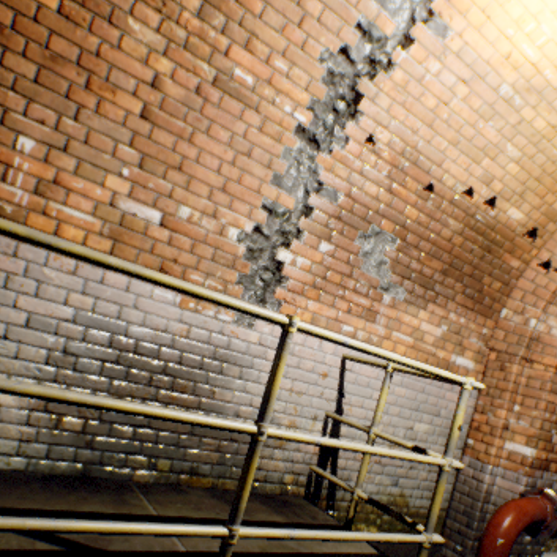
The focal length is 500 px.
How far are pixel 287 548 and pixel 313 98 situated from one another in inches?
114

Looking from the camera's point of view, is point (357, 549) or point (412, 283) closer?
point (357, 549)

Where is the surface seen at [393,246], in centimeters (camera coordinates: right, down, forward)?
(99, -25, 428)

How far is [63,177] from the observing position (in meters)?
3.12

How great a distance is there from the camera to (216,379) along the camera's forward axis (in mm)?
3612

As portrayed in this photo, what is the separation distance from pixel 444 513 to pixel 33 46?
508cm

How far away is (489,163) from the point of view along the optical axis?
13.9ft

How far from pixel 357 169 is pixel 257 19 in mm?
1206

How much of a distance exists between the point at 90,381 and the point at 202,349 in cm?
74

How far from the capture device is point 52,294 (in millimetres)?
3104

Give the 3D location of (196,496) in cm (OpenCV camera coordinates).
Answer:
(-55, 149, 334)

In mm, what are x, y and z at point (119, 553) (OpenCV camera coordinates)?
(-723, 1261, 2238)

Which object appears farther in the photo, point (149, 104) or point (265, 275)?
point (265, 275)

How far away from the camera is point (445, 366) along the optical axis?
4774 mm

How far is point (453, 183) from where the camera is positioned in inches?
167

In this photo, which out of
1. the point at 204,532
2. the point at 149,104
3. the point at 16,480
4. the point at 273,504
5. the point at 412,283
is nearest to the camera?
the point at 204,532

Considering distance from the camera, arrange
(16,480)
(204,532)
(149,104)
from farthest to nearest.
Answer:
(149,104), (16,480), (204,532)

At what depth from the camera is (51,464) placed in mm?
3089

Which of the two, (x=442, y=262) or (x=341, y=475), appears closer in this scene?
(x=341, y=475)

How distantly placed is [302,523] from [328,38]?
3197 millimetres

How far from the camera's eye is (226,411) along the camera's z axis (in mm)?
3650

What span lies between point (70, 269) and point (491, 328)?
3.97 meters

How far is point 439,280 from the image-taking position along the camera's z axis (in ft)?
15.1
